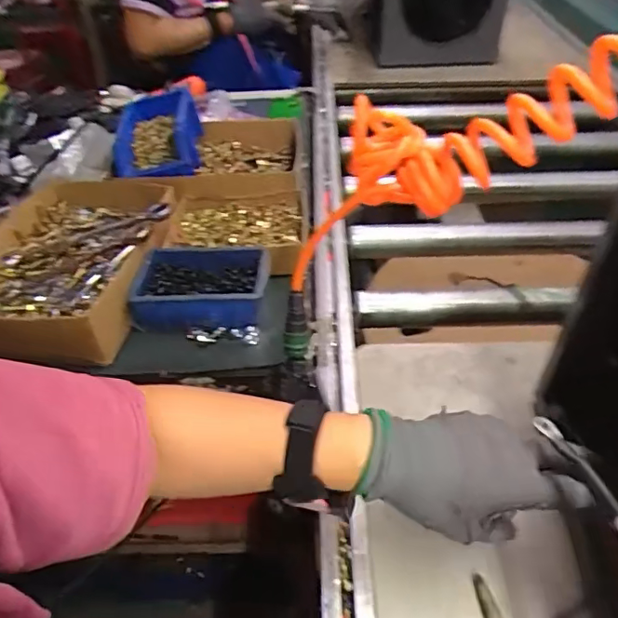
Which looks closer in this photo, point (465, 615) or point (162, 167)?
point (465, 615)

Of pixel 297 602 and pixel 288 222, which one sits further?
pixel 297 602

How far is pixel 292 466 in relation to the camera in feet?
1.152

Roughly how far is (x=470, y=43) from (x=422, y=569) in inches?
44.93

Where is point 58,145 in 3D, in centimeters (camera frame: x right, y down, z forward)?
(-36.4, -23.7, 76.7)

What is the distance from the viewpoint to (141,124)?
74.4cm

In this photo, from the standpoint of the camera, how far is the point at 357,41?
4.047 ft

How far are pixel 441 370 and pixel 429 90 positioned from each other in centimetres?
87.6

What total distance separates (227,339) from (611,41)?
0.415 meters

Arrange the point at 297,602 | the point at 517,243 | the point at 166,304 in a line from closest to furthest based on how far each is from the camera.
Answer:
the point at 166,304
the point at 517,243
the point at 297,602

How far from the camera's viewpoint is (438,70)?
127.2 centimetres

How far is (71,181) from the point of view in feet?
2.276

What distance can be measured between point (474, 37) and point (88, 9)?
102.0cm

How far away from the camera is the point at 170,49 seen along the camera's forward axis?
3.817 ft

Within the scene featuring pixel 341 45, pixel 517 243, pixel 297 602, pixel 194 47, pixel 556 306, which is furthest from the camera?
pixel 341 45

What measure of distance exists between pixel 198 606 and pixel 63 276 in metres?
0.771

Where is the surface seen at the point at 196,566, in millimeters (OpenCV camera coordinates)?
(-215, 493, 1013)

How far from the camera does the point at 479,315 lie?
0.680 metres

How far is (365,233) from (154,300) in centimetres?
34.9

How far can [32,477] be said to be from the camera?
0.246 metres

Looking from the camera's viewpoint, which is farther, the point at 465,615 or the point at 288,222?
the point at 288,222

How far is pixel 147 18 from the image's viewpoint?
3.348 ft

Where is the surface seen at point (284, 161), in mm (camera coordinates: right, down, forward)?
(-38, -227, 813)
